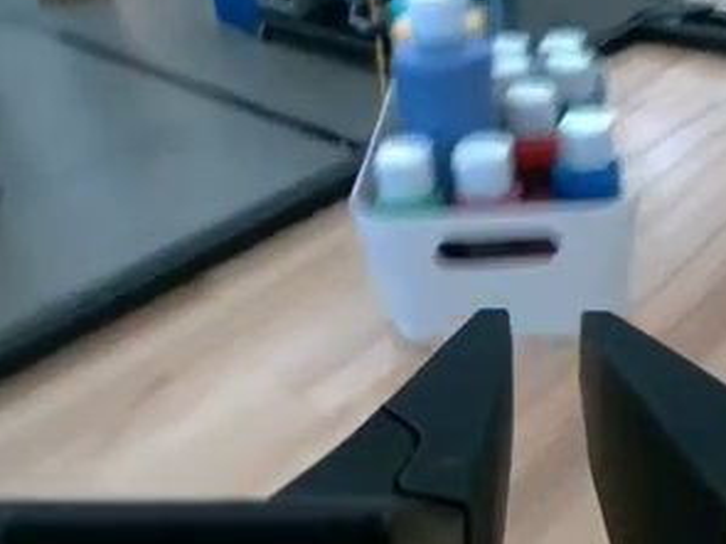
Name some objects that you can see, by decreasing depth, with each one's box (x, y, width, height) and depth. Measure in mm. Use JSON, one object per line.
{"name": "bottle with white cap", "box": [539, 27, 49, 35], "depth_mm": 488}
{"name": "bottle with white cap", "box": [492, 49, 40, 52], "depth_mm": 456}
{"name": "bottle with white cap", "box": [544, 44, 61, 64], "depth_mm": 455}
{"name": "bottle with white cap", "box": [505, 79, 54, 120], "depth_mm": 418}
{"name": "bottle with white cap", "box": [551, 106, 72, 93], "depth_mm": 386}
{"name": "white plastic bin", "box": [349, 94, 286, 251], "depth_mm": 376}
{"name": "bottle with white cap", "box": [372, 133, 71, 79], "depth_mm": 368}
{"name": "bottle with white cap", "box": [450, 130, 67, 77], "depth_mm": 366}

